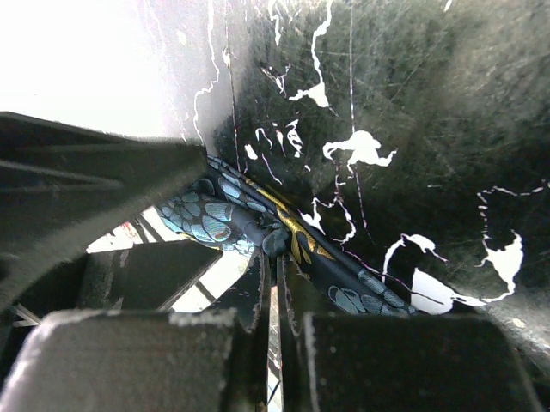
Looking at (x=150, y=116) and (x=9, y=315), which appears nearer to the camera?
(x=9, y=315)

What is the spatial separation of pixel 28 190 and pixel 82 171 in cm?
1.7

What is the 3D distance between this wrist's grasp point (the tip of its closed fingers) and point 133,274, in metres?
0.088

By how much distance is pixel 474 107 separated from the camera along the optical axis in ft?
0.201

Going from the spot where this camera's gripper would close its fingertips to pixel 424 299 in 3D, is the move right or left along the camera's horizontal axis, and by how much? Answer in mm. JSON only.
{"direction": "right", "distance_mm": 46}

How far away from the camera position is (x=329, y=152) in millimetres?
98

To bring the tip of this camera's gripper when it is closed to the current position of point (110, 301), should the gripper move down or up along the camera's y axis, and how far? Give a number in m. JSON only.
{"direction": "down", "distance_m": 0.029}

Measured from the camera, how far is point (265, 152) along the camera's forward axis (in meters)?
0.124

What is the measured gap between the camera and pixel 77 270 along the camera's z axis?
0.182 meters

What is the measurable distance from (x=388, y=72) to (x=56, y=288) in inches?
6.86

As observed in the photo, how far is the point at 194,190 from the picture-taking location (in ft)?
0.505

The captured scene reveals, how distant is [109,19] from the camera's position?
0.541ft

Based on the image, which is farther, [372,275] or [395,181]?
[372,275]

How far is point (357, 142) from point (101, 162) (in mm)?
92

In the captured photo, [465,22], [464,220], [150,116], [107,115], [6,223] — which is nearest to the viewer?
[465,22]

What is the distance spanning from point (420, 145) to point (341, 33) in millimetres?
30

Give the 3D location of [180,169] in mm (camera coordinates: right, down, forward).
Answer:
(-38, -16, 131)

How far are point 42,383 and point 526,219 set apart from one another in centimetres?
8.0

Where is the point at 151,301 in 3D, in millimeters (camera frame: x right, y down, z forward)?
(-66, 48, 174)

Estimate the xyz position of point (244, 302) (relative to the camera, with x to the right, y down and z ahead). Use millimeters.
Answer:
(-9, 23, 85)

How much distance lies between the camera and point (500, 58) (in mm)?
54

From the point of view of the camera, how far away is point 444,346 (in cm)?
3.2

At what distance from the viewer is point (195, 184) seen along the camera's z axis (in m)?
0.154

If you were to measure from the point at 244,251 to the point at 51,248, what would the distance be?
0.071 m

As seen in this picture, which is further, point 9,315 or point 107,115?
point 107,115

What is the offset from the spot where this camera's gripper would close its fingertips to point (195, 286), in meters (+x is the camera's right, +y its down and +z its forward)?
(-0.098, 0.073, 0.255)

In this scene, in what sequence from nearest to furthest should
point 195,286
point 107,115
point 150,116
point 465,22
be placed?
point 465,22, point 150,116, point 107,115, point 195,286
